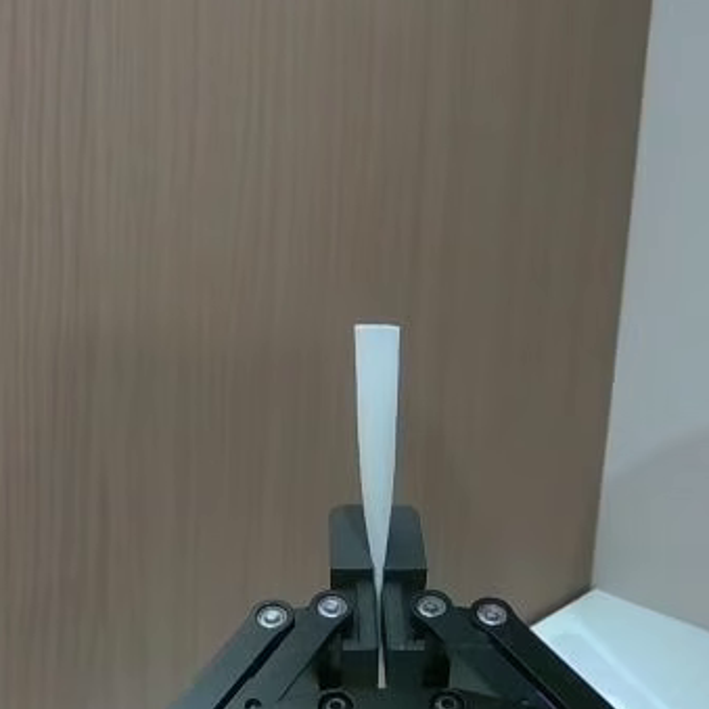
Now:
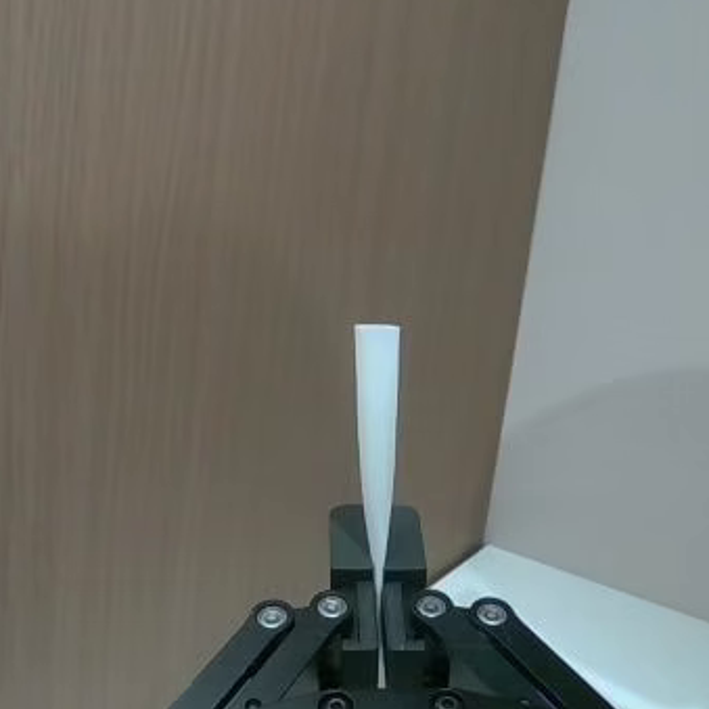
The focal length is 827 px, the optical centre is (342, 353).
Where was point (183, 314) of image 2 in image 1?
[252, 383]
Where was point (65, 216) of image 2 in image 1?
[145, 312]
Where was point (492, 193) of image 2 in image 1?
[567, 251]
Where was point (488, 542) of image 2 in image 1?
[594, 587]
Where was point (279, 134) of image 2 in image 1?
[334, 225]
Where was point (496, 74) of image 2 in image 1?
[562, 142]
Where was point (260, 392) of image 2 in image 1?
[330, 446]
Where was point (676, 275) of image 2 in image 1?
out of view
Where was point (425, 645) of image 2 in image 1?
on the gripper
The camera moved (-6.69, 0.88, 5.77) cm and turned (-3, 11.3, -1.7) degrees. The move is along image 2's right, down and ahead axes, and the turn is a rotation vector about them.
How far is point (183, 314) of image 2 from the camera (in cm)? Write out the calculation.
Match in image 1: (252, 383)
Lens distortion: small
With the camera's turn undone = (252, 383) rotated by (3, -11.3, 1.7) degrees = (81, 335)
Shift in x = 81 - 183 = -102 px
Pixels from centre = 81 - 342 = -261 px
Depth = (focal length * move right - pixels from centre * move ahead) / shift = (827 * (-6.69) - (-261) * 5.77) / (-102) = (-5532.63 - (-1505.97)) / (-102) = -4026.66 / (-102) = 39.5 cm
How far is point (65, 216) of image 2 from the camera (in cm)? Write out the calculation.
Match in image 1: (145, 312)
Lens distortion: small
With the camera's turn undone = (145, 312) rotated by (3, -11.3, 1.7) degrees = (-38, 255)
Shift in x = -38 - 65 = -103 px
Pixels from centre = -38 - 342 = -380 px
Depth = (focal length * move right - pixels from centre * move ahead) / shift = (827 * (-6.69) - (-380) * 5.77) / (-103) = (-5532.63 - (-2192.6)) / (-103) = -3340.03 / (-103) = 32.4 cm
